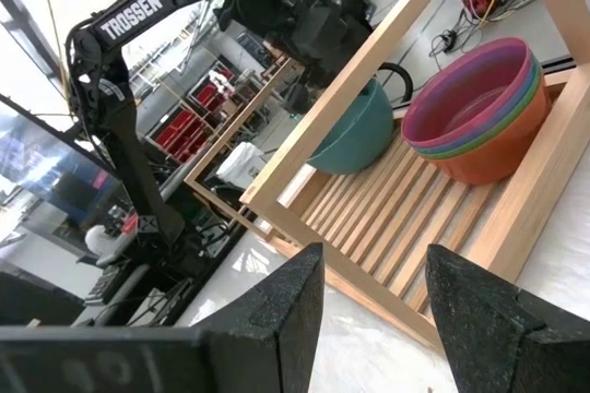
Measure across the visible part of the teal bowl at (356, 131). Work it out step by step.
Actual size ≈ 12.4 cm
Opposite edges: (330, 174), (388, 101)
Apparent size = √((388 - 330)² + (174 - 101)²) = 93 px
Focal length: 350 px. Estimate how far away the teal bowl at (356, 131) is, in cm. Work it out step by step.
Depth = focal length · actual size / apparent size = 350 · 12.4 / 93 = 46.7 cm
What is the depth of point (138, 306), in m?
0.968
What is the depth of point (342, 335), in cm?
31.1
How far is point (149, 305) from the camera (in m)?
0.906
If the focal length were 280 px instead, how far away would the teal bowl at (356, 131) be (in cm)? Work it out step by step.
Depth = focal length · actual size / apparent size = 280 · 12.4 / 93 = 37.3 cm
